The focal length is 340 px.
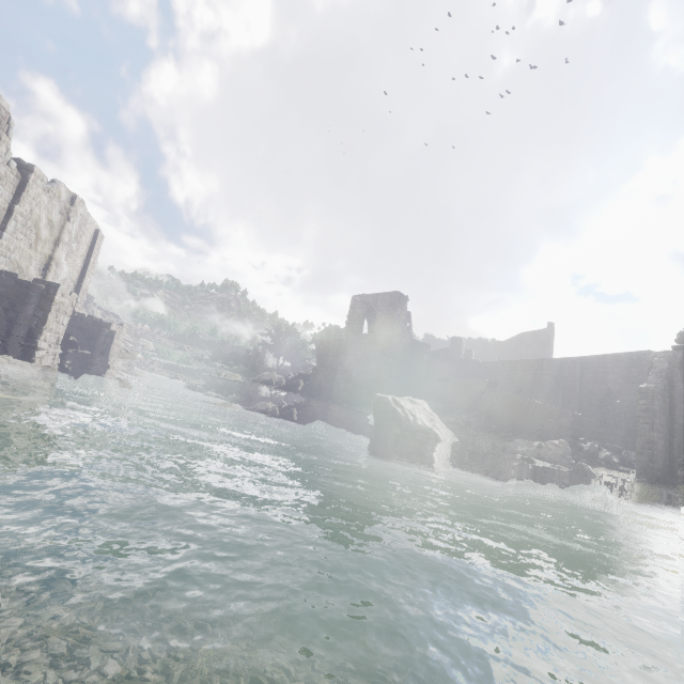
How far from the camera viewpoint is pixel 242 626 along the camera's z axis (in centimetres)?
346

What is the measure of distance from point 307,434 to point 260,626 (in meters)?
10.2

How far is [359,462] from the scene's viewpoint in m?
14.0

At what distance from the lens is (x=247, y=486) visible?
838 centimetres

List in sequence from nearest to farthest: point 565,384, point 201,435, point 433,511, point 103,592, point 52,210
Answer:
1. point 103,592
2. point 433,511
3. point 201,435
4. point 52,210
5. point 565,384

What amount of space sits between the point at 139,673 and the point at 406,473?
12.1 metres

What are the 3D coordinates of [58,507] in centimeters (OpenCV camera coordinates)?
(-371, 216, 448)

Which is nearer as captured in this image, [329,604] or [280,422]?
[329,604]

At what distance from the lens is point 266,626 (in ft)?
11.8

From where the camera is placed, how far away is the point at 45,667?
7.79 feet

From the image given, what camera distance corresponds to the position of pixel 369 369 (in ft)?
107

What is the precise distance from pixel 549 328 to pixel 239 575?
7240 centimetres

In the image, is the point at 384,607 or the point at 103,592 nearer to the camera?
the point at 103,592

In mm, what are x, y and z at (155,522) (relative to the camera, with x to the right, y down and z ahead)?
(-2752, 2657, 5047)

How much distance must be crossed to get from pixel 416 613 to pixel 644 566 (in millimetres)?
7566

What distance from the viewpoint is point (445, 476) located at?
14.4m

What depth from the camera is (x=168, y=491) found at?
642 centimetres

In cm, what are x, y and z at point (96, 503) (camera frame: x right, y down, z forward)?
(-334, 221, 466)

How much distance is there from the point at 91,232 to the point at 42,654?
2980 centimetres

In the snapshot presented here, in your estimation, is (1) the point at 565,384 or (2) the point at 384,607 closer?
(2) the point at 384,607

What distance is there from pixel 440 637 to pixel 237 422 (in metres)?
17.3

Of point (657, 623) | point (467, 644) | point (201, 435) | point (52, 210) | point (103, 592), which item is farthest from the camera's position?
point (52, 210)

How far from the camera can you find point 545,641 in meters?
4.78
